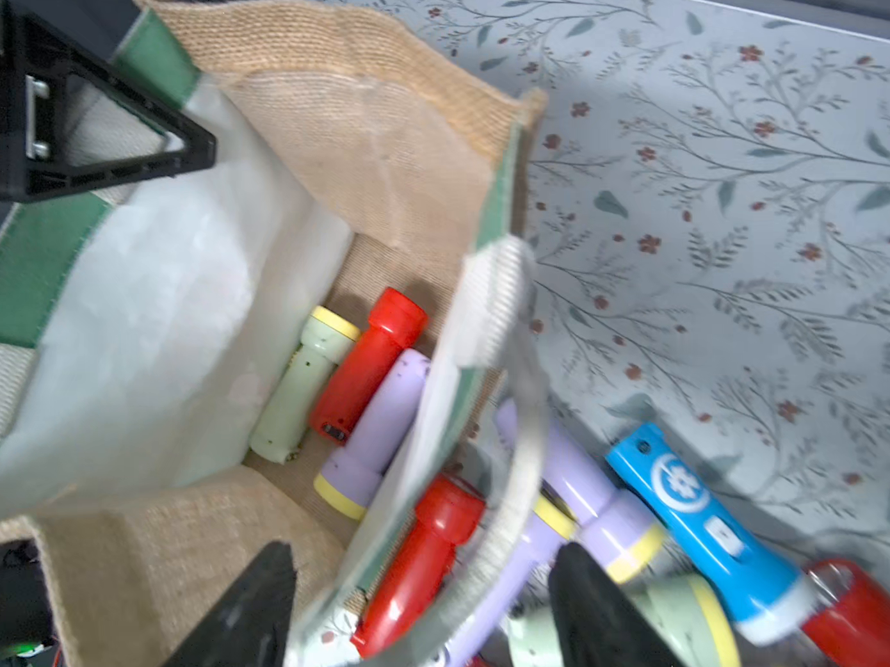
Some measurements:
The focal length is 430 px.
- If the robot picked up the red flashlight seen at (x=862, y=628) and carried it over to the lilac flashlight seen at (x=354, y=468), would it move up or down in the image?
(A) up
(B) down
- A
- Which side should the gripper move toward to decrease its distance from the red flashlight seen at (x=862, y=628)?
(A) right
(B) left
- A
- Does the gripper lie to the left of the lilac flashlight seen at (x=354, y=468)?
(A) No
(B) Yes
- A
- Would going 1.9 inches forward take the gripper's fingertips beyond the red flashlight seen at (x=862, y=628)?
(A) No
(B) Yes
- A
